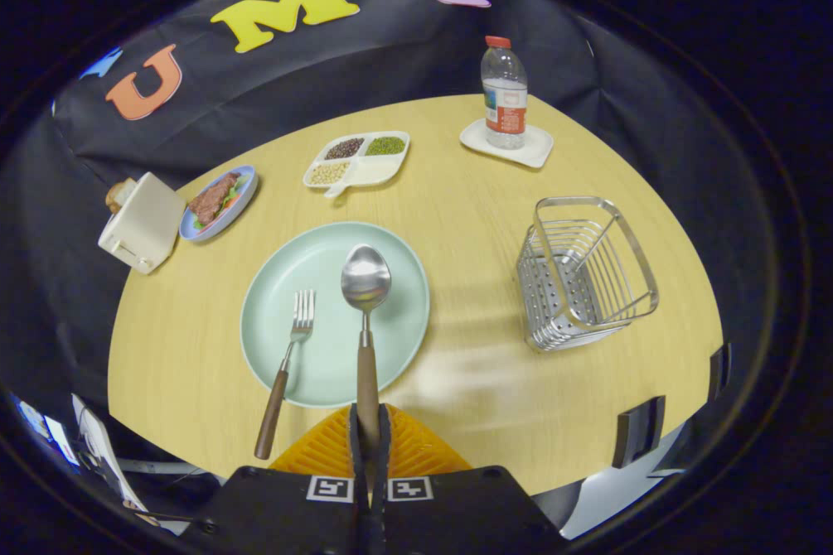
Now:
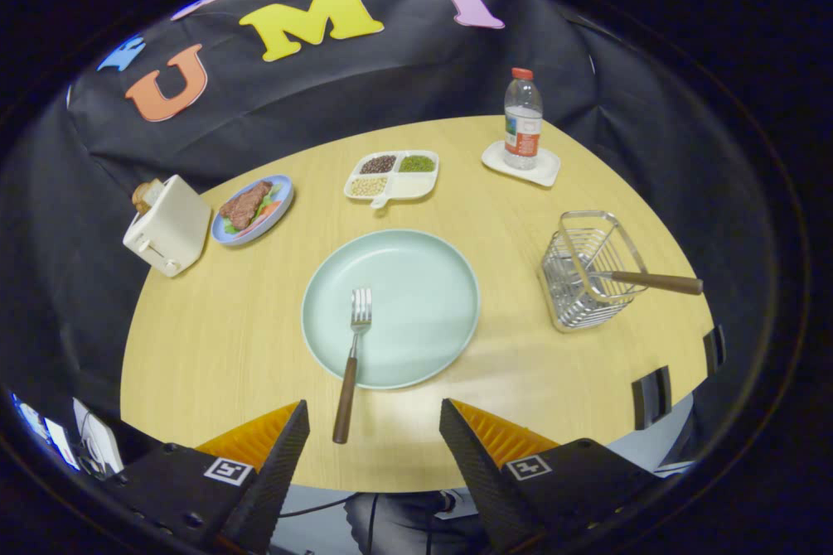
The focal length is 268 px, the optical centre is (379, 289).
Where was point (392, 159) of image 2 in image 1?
[359, 142]
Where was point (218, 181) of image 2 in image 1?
[197, 174]
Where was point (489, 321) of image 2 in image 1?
[445, 332]
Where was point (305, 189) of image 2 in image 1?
[270, 179]
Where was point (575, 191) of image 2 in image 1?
[570, 174]
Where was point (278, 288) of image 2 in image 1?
[231, 288]
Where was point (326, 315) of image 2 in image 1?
[267, 319]
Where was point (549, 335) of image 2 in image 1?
[519, 352]
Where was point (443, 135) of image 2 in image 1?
[422, 115]
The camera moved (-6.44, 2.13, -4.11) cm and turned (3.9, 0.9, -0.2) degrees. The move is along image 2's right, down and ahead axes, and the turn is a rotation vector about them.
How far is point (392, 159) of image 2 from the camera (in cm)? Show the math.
In image 1: (359, 142)
Lens distortion: too large to triangulate
Estimated depth ≈ 46.5 cm
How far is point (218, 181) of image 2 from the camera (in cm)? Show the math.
In image 1: (197, 174)
Lens distortion: too large to triangulate
Estimated depth ≈ 73.5 cm
